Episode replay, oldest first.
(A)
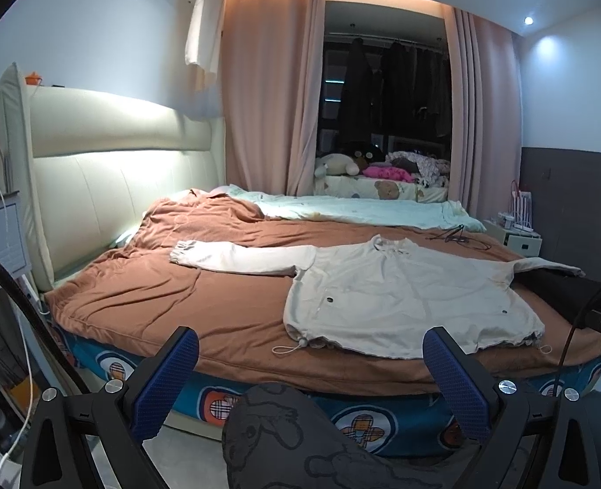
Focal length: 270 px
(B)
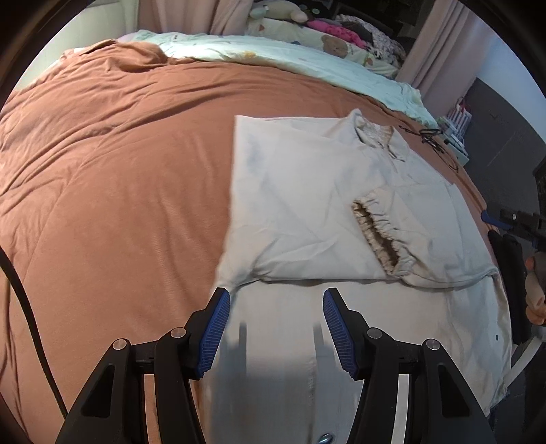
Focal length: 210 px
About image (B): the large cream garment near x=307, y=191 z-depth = 0.26 meters.
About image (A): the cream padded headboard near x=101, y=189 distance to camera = 0.81 meters.
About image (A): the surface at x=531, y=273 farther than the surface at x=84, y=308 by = 0.12 meters.
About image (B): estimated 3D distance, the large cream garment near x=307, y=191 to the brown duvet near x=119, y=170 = 0.26 meters.
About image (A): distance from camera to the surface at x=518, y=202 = 1.61 meters.
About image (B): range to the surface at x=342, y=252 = 0.22 meters.
